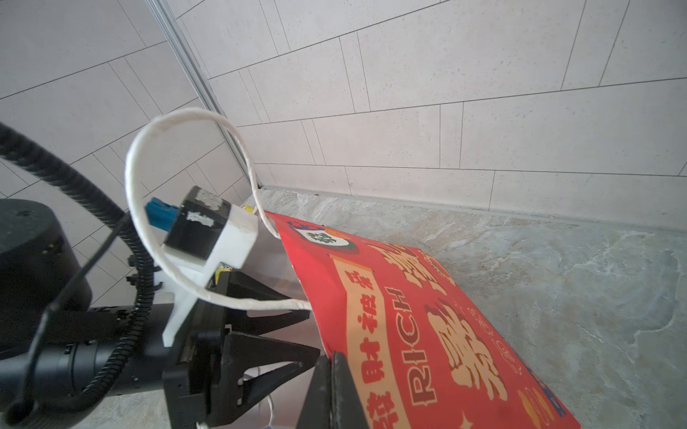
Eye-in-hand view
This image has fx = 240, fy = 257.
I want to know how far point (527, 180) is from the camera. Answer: 43.4 cm
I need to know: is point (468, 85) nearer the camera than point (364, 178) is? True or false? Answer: True
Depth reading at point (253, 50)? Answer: 56.0 cm
